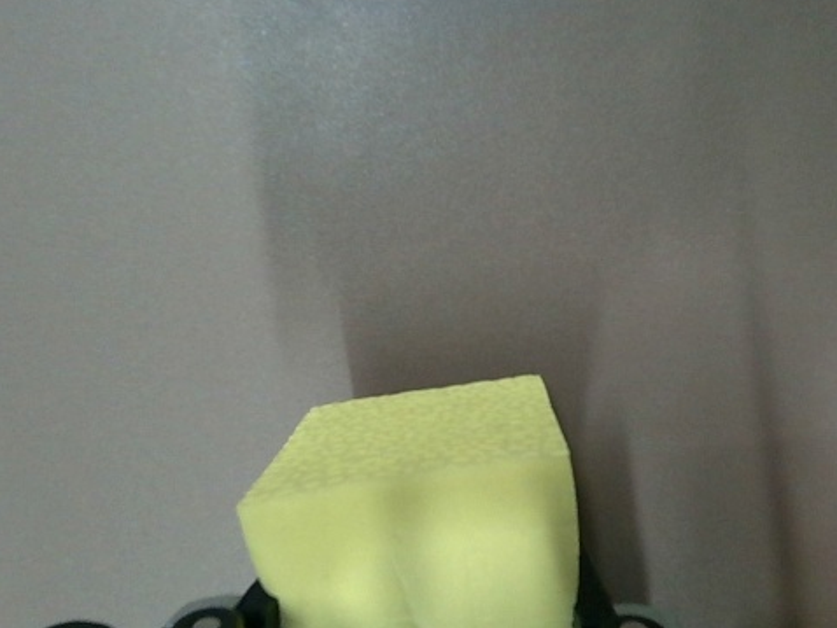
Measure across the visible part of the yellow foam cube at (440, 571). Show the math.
True size: about 5.4 cm
Edges: (273, 595), (576, 552)
Apparent size = sqrt((576 - 273)^2 + (595 - 552)^2) = 306 px
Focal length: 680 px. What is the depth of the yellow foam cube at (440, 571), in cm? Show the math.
Depth = focal length * true size / apparent size = 680 * 5.4 / 306 = 12.0 cm
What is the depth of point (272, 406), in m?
0.198
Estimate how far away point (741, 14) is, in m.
0.183
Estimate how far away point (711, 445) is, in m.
0.204
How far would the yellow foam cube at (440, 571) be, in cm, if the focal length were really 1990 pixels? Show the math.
Depth = focal length * true size / apparent size = 1990 * 5.4 / 306 = 35.1 cm
